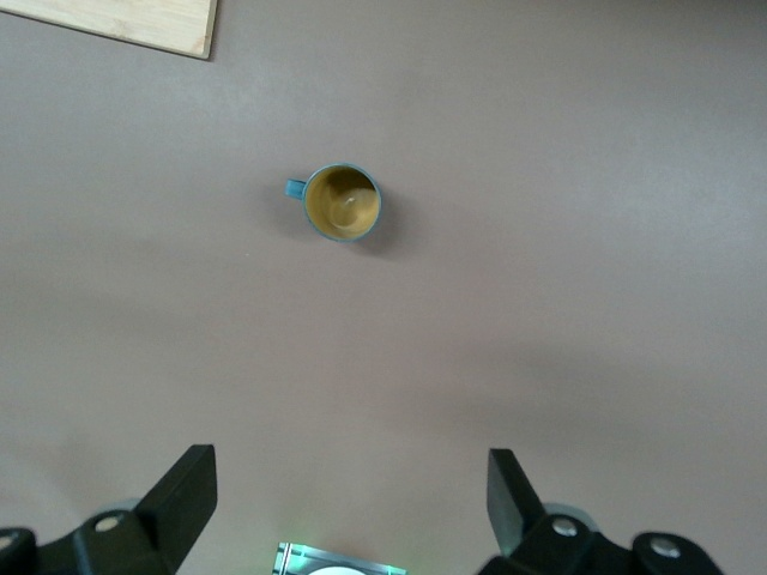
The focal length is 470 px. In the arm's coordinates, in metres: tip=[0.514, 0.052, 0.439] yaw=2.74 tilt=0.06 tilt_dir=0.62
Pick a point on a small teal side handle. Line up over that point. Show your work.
Small teal side handle: at (294, 186)
Where the gripper would land: (386, 277)
Error right in the picture ≈ -0.097 m
Error up in the picture ≈ 0.112 m
Picture right, in the arm's axes = (cos(yaw), sin(yaw)) = (cos(2.74), sin(2.74)) = (-0.920, 0.391)
Picture up, in the arm's axes = (-sin(yaw), cos(yaw)) = (-0.391, -0.920)
Move = error right × picture right + error up × picture up = -0.097 × (-0.920, 0.391) + 0.112 × (-0.391, -0.920) = (0.045, -0.141) m
Goal = tip + move = (0.514, 0.052) + (0.045, -0.141) = (0.559, -0.089) m
Length of the move = √(0.045² + (-0.141)²) = 0.148 m
Lined up to begin with (within 0.02 m)? 0.148 ≥ 0.02, so no
